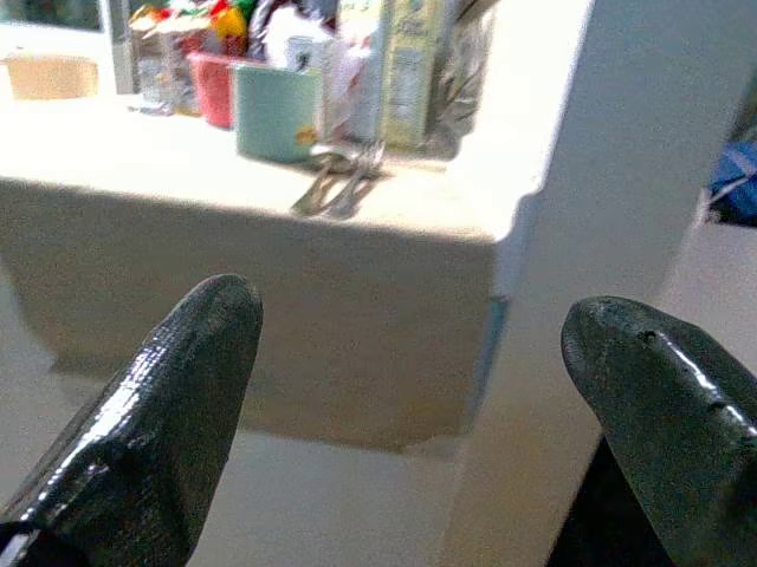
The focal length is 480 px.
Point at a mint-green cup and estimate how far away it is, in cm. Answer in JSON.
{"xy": [269, 124], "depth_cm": 41.0}
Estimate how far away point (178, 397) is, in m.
0.065
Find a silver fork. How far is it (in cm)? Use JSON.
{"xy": [369, 160], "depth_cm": 46.3}
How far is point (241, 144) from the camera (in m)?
0.422
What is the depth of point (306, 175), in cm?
36.5
